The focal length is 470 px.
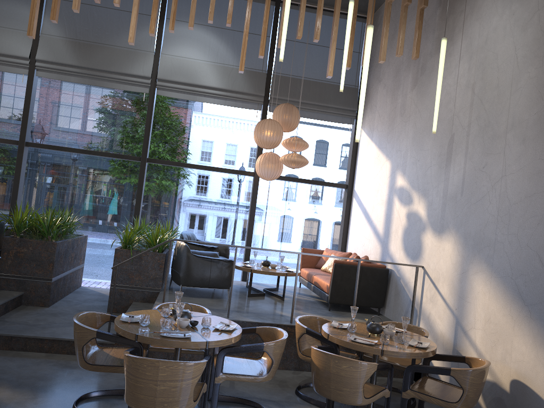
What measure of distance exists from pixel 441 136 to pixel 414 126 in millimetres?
860

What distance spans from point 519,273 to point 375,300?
285 cm

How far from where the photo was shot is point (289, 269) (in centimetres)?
757

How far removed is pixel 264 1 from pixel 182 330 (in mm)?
6954

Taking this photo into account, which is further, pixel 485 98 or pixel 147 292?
pixel 147 292

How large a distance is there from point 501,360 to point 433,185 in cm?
233

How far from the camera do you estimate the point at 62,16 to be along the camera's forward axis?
8.30 metres

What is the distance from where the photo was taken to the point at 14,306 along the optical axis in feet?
20.2

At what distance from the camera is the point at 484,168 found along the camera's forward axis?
4.87 meters

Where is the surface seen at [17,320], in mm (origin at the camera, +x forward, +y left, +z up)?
(5661, 3061, -1401)

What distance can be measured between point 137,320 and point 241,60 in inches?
138

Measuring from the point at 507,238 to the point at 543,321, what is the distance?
848mm

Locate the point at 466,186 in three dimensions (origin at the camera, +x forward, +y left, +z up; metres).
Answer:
(5.16, -2.13, 0.19)

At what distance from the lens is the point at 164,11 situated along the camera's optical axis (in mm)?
8542

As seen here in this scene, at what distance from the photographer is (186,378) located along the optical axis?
10.3 feet

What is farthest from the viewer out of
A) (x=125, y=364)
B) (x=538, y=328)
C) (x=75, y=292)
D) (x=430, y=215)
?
(x=75, y=292)

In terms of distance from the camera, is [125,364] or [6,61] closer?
[125,364]

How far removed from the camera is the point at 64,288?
7145mm

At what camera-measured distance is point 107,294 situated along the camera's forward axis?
781 centimetres

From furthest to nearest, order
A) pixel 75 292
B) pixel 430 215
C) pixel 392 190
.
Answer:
pixel 75 292 → pixel 392 190 → pixel 430 215

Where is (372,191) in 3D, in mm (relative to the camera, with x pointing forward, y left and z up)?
(7989, -1707, 212)

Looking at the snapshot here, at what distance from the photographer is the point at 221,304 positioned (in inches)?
247

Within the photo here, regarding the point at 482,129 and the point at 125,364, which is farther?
the point at 482,129
